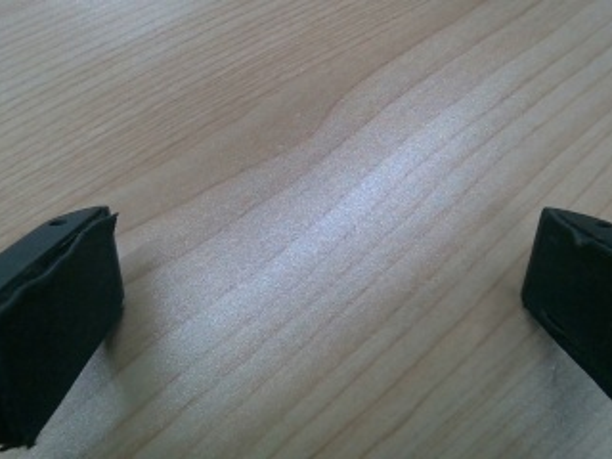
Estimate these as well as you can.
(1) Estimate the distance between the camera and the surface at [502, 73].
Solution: 5.0 inches
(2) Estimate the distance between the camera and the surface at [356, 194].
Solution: 4.3 inches
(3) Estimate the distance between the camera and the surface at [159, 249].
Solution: 4.0 inches
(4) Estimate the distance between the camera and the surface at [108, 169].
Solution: 4.3 inches
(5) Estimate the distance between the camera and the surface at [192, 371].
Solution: 3.6 inches
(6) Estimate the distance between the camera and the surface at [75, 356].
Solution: 2.7 inches
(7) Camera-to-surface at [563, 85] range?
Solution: 4.9 inches
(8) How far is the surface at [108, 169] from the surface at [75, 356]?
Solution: 2.2 inches
